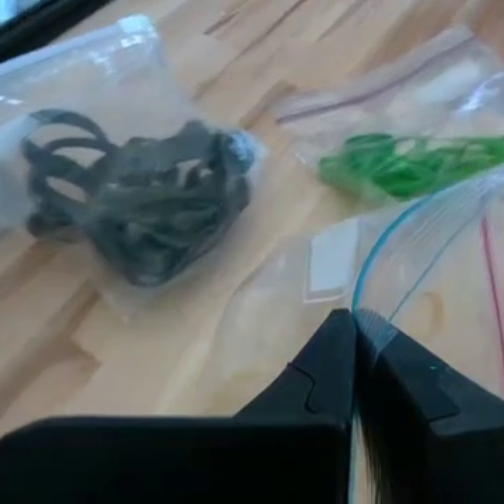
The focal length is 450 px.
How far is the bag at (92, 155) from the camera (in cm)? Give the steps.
Actual size ≈ 14.9 cm
Endpoints: (8, 61), (191, 267)
Apparent size = √((191 − 8)² + (267 − 61)²) = 276 px
Depth = focal length × actual size / apparent size = 450 × 14.9 / 276 = 24.3 cm
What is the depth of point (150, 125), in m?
0.266
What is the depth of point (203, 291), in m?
0.262
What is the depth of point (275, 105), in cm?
34.4
